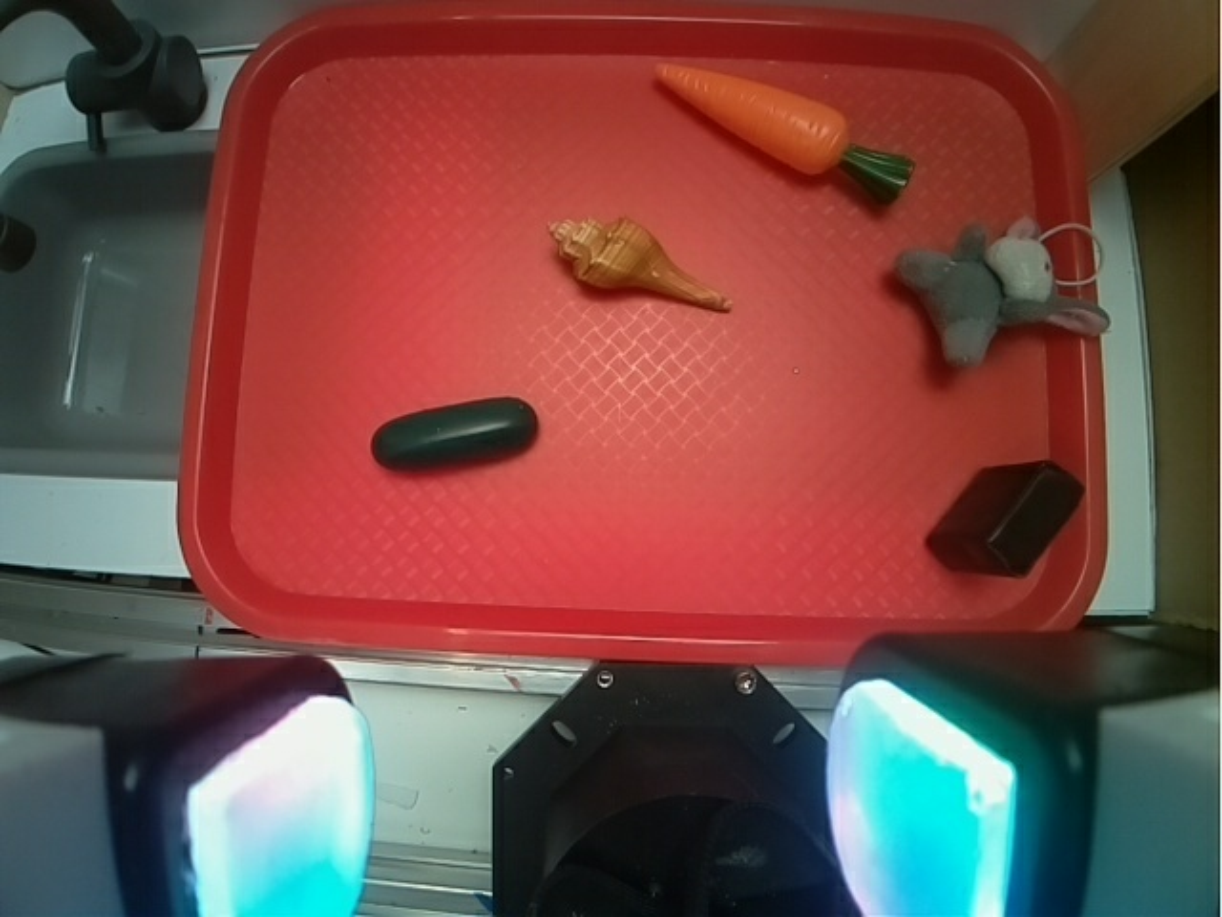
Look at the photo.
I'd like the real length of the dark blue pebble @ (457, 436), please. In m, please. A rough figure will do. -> 0.07 m
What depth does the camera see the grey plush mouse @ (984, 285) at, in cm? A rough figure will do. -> 26 cm
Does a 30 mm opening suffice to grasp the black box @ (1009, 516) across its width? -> no
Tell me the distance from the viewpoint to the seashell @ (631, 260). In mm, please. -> 269 mm
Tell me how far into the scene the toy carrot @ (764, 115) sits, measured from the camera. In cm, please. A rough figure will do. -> 28 cm
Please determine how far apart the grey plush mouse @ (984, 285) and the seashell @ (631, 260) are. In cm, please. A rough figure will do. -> 15 cm
